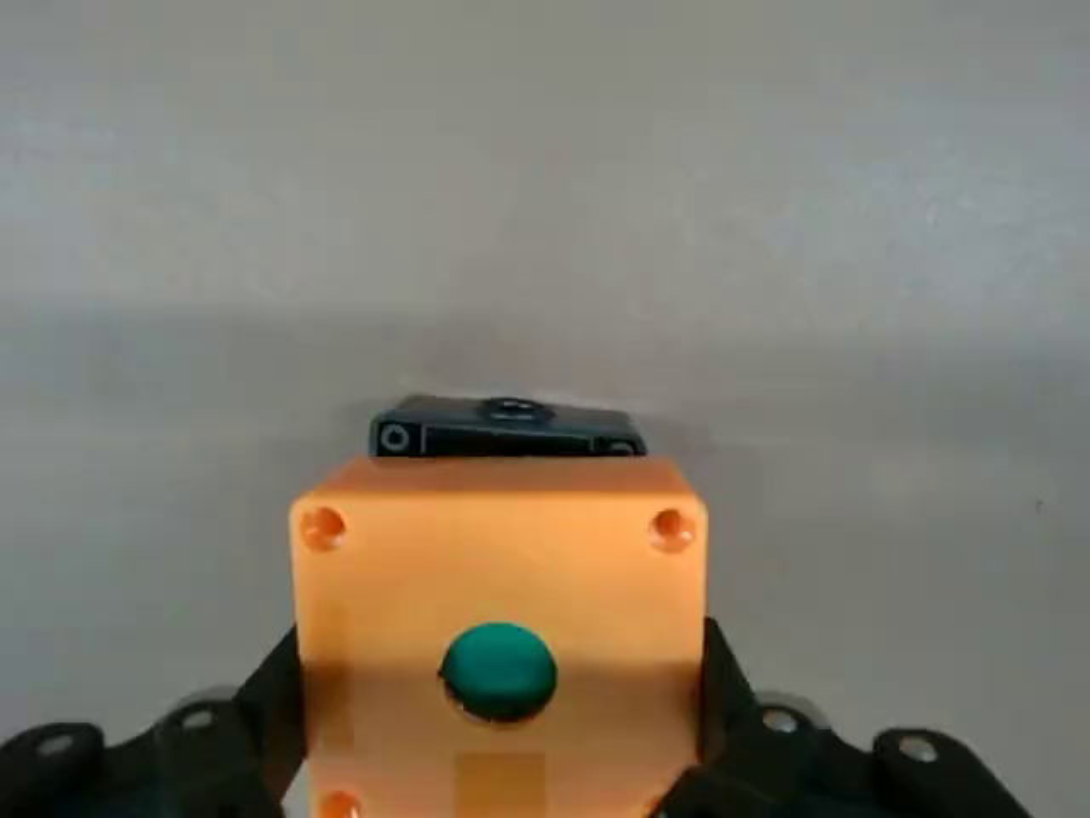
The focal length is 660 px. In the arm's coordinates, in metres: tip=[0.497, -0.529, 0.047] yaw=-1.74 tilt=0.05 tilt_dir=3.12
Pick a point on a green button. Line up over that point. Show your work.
Green button: at (499, 667)
Going straight down, the gripper lands at: (513, 632)
Gap right in the image ≈ -0.001 m
Gap up in the image ≈ 0.009 m (measured in the arm's xy plane; from this camera angle, the point appears below the landing spot)
Image right, in the arm's axes = (cos(yaw), sin(yaw)) = (cos(-1.74), sin(-1.74)) = (-0.168, -0.986)
Image up, in the arm's axes = (-sin(yaw), cos(yaw)) = (0.986, -0.168)
Move = gap right × image right + gap up × image up = -0.001 × (-0.168, -0.986) + 0.009 × (0.986, -0.168) = (0.009, -0.001) m
Target = tip + move = (0.497, -0.529) + (0.009, -0.001) = (0.506, -0.530) m
Length of the move = √(0.009² + (-0.001)²) = 0.009 m
Lined up before the move (within 0.02 m)? 0.009 < 0.02, so yes
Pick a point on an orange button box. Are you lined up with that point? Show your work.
Orange button box: at (499, 580)
Going straight down, the gripper lands at: (513, 632)
Gap right in the image ≈ 0.000 m
Gap up in the image ≈ 0.026 m
Image right, in the arm's axes = (cos(yaw), sin(yaw)) = (cos(-1.74), sin(-1.74)) = (-0.168, -0.986)
Image up, in the arm's axes = (-sin(yaw), cos(yaw)) = (0.986, -0.168)
Move = gap right × image right + gap up × image up = 0.000 × (-0.168, -0.986) + 0.026 × (0.986, -0.168) = (0.026, -0.004) m
Target = tip + move = (0.497, -0.529) + (0.026, -0.004) = (0.523, -0.533) m
Length of the move = √(0.026² + (-0.004)²) = 0.026 m
Lined up (within 0.02 m)? 0.026 ≥ 0.02, so no
